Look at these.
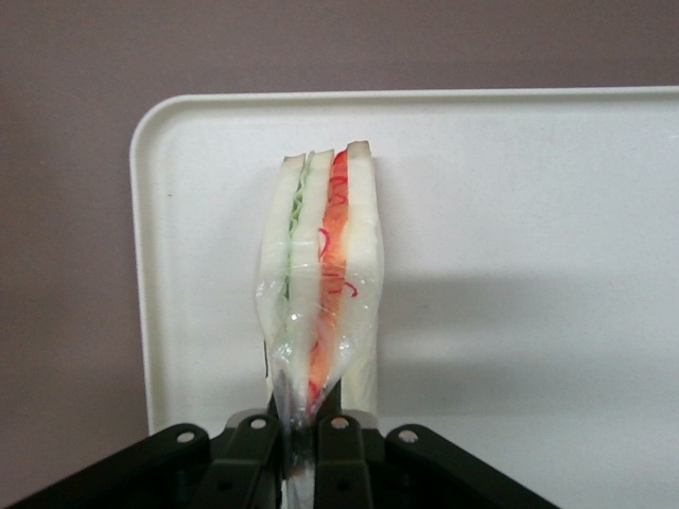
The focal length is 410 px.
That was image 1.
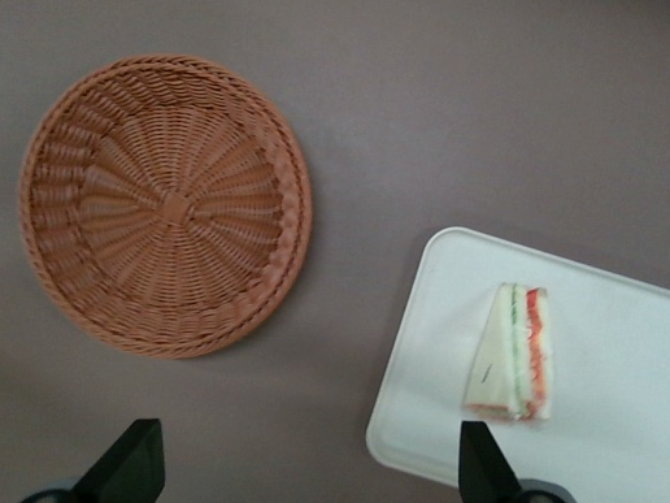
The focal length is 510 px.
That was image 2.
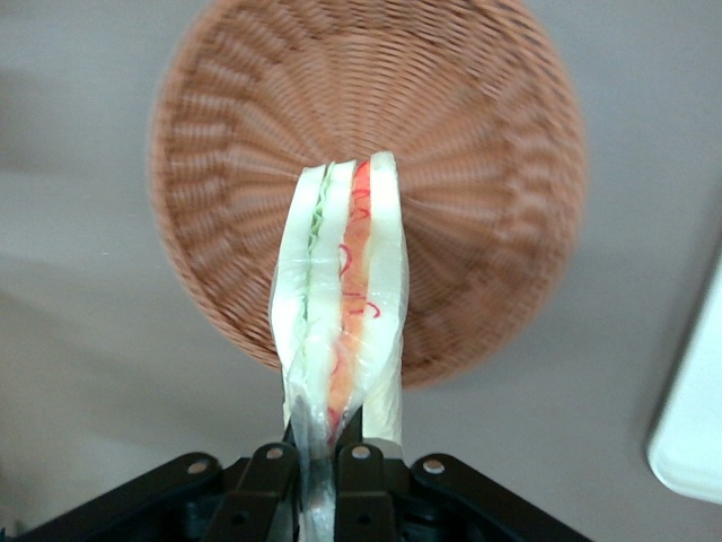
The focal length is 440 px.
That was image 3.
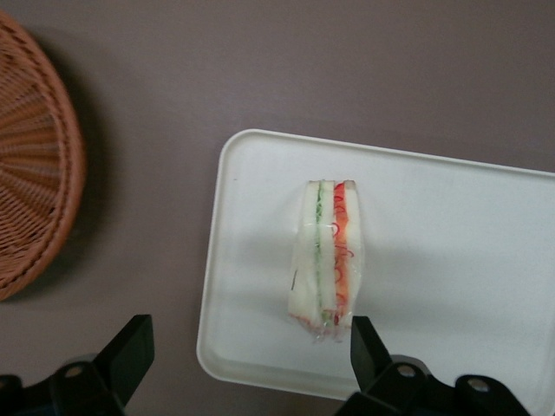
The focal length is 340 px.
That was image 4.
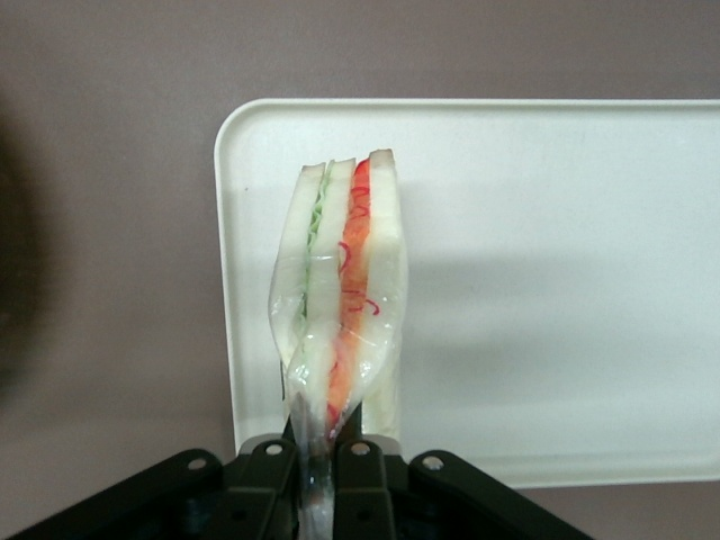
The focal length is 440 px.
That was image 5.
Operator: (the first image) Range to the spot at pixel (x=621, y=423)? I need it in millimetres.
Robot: 245 millimeters.
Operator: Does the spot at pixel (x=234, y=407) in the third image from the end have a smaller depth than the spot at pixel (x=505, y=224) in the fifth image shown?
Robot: No.
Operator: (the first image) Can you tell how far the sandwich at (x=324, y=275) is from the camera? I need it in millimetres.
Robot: 161 millimeters.
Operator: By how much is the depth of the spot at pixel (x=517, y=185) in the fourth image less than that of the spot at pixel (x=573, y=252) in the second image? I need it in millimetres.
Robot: 186 millimeters.
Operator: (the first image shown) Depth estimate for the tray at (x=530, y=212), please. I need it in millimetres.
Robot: 233 millimeters.
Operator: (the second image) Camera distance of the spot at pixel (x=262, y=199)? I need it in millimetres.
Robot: 527 millimeters.
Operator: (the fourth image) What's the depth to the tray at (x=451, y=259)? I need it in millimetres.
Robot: 342 millimeters.
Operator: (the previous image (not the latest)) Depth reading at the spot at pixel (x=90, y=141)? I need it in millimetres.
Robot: 347 millimeters.
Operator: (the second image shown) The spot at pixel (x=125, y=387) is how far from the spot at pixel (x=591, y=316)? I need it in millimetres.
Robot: 511 millimeters.
